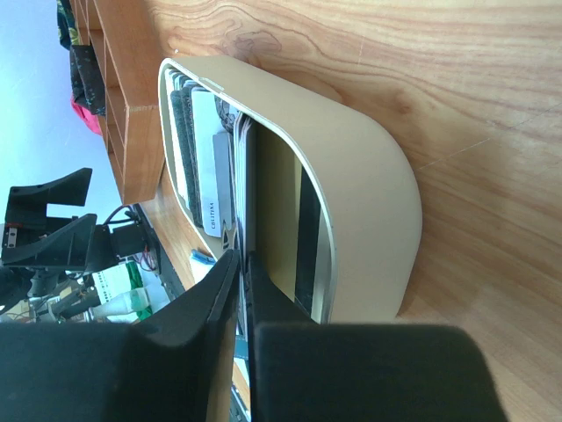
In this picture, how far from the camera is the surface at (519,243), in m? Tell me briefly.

Close to 0.108 m.

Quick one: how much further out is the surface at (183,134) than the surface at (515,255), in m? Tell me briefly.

The surface at (183,134) sits 0.104 m further back.

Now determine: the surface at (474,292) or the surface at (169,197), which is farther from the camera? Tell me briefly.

The surface at (169,197) is further away.

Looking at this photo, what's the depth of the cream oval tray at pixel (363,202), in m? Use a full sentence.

The camera is 0.111 m from the cream oval tray at pixel (363,202).

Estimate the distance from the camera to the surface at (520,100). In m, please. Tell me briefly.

The depth is 0.098 m.

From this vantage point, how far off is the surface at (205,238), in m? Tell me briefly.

0.227 m.

